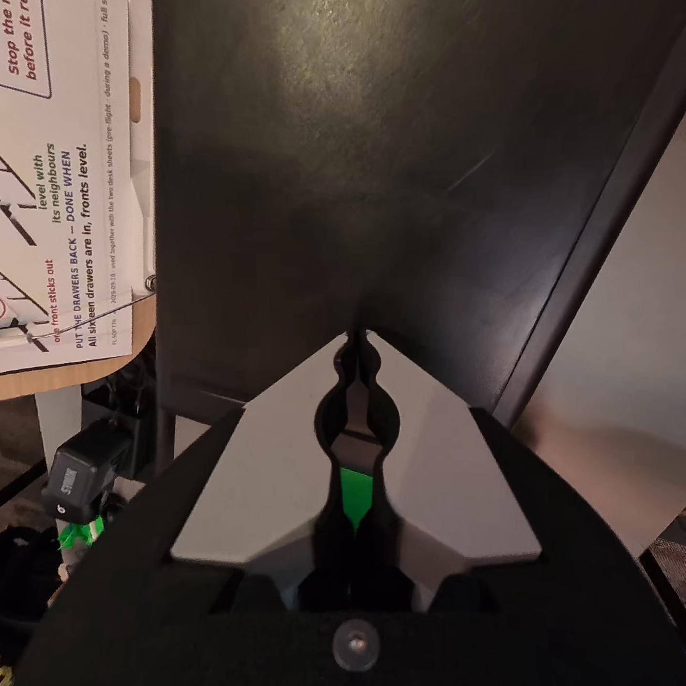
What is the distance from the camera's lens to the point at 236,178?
0.464ft

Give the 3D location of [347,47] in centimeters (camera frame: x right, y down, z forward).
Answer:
(0.2, -8.5, 12.1)

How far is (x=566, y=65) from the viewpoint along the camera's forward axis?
11.1cm

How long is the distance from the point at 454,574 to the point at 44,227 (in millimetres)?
252

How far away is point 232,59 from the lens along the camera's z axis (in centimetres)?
12.9

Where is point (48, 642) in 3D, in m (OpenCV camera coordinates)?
(-0.040, 0.042, 0.052)

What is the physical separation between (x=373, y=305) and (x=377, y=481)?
0.082 metres

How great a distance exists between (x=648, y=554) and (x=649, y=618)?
1.000 meters

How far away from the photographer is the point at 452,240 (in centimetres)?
13.3

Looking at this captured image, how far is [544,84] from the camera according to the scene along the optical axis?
0.373 feet

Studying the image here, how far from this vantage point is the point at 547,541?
0.062 m

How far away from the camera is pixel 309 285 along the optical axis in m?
0.150

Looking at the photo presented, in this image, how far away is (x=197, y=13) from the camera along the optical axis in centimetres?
12.6

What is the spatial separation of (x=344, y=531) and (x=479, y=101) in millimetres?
349

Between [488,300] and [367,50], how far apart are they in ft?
0.278

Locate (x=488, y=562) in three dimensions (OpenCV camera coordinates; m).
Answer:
(0.024, 0.036, 0.059)

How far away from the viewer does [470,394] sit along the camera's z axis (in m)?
0.153
